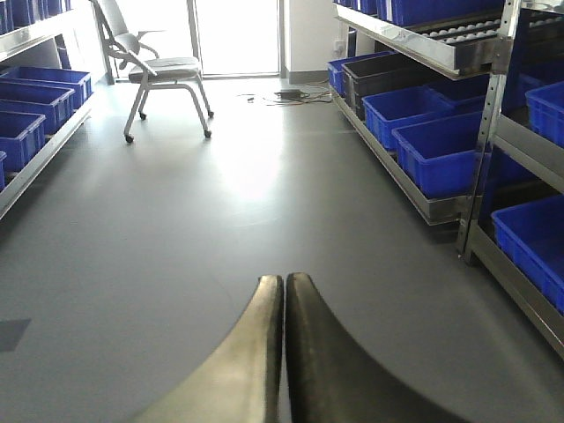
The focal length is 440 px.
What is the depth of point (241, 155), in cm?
268.5
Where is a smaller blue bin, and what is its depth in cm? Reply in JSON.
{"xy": [402, 107], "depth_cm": 235.9}
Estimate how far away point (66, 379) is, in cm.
125.6
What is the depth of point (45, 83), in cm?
274.9
